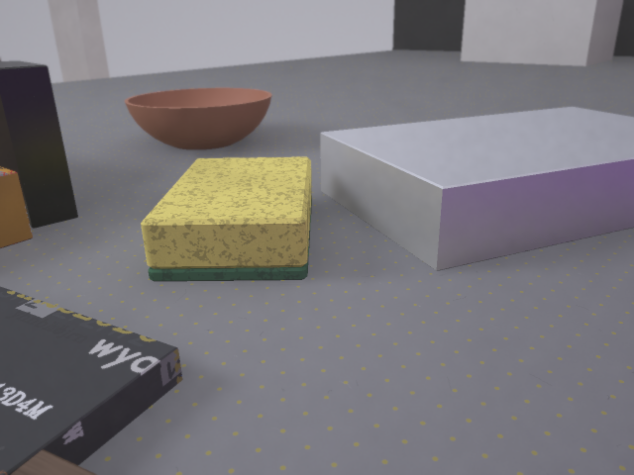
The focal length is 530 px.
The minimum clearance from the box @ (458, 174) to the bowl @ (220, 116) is 0.129m.
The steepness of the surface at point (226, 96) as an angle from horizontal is 71°.
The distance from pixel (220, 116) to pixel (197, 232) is 0.236m.
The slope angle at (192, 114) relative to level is 74°.
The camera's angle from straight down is 67°.
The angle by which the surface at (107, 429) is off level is 90°.
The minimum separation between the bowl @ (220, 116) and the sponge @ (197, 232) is 0.118m.
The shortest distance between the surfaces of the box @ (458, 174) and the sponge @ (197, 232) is 0.014m.
